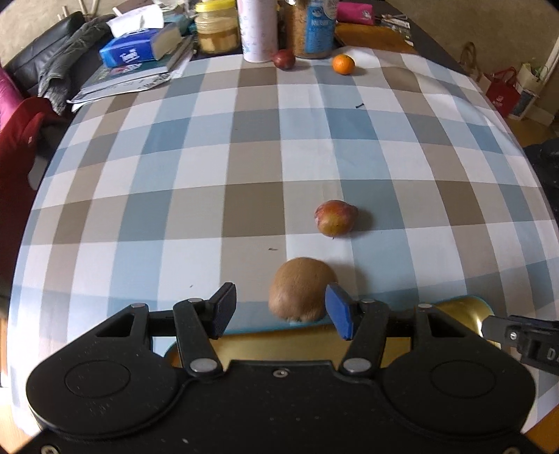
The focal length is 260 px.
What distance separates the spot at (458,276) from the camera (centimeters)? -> About 23.5 centimeters.
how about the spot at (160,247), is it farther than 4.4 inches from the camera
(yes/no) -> Yes.
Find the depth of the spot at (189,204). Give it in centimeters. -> About 27.8 centimeters.
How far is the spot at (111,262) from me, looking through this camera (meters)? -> About 0.249 meters.
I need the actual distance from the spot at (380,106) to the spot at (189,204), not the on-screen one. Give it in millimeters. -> About 310 millimeters.
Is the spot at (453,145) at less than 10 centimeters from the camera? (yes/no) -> No.
